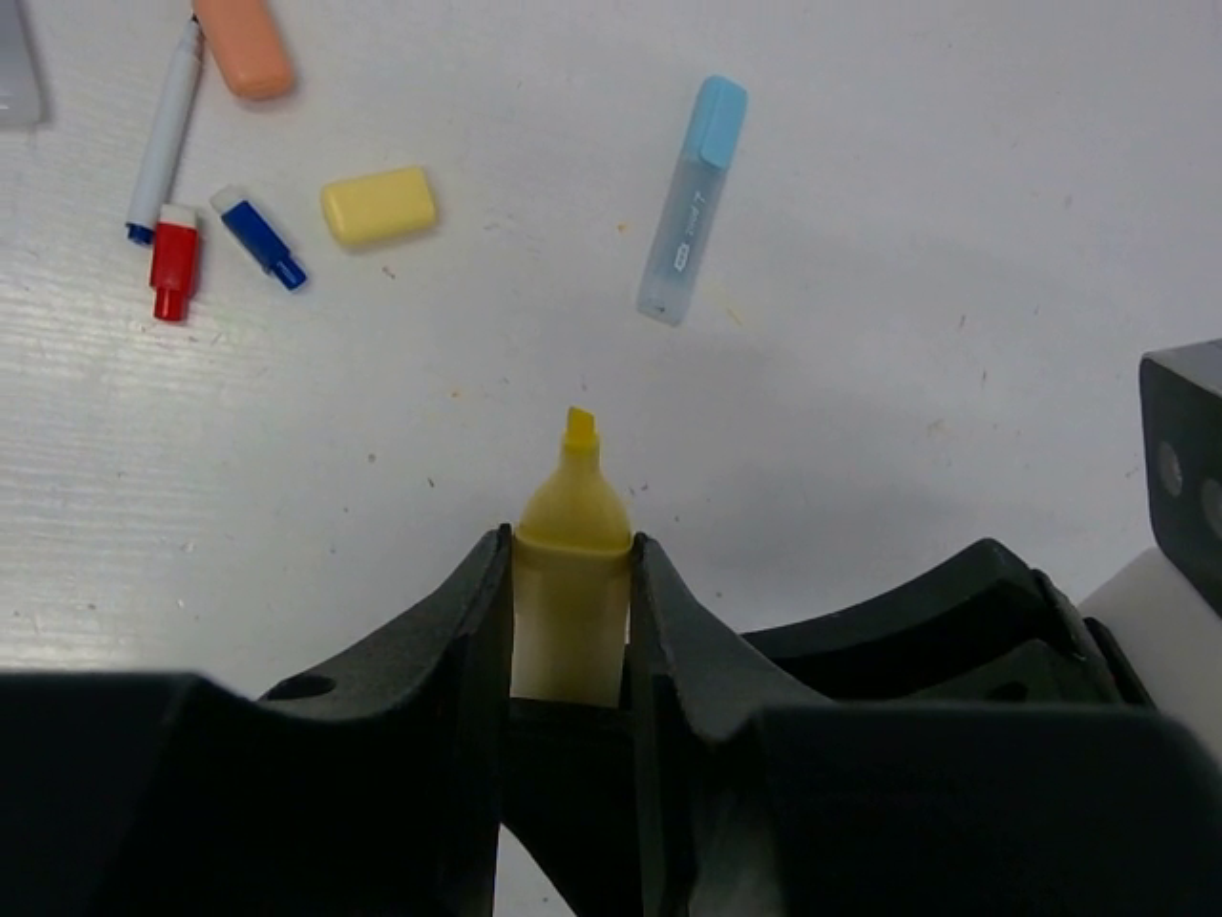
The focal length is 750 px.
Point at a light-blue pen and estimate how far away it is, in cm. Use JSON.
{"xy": [718, 113], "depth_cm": 34.5}
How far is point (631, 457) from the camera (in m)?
0.349
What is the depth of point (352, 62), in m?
0.296
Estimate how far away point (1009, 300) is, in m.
0.441
